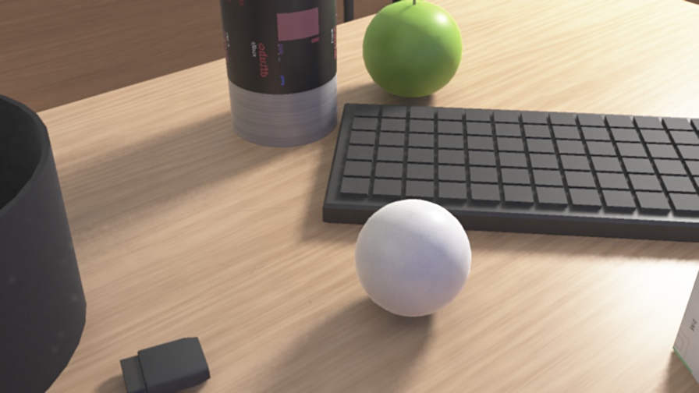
What's the depth of the plug at (166, 367) in this frame in cm?
The distance between the lens and the plug at (166, 367) is 34.0 cm.
Work out how far the ball at (413, 257) is from the camera's viewpoint. Report lengths in cm.
The distance from the camera to the ball at (413, 257) is 34.5 cm.
How much distance separates the camera from the surface at (198, 107) in cm?
The surface at (198, 107) sits 56.7 cm from the camera.
Distance of the surface at (219, 237) from the lens in cm?
The camera depth at the surface at (219, 237) is 43.5 cm.
The surface at (596, 292) closer than 20 cm to the lens?
nope
Estimate the distance between the camera and the surface at (30, 269). Report lengths in cm.
The surface at (30, 269) has a depth from the camera of 31.3 cm.
From the viewpoint of this shot, is the surface at (439, 65) under 76 cm away?
yep
Let me know the depth of the surface at (438, 249). Report lengths in cm.
Seen from the camera, the surface at (438, 249) lies at a depth of 34.7 cm.
